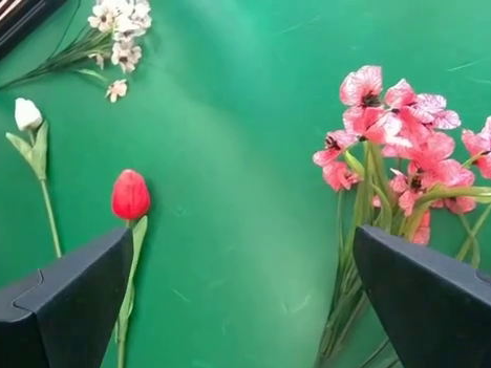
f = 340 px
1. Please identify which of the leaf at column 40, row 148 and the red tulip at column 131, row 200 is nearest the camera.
red tulip
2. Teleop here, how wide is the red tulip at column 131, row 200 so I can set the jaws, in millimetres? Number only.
34
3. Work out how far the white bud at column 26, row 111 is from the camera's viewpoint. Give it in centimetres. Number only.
44.8
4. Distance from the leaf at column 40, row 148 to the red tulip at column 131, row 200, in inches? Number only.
7.6
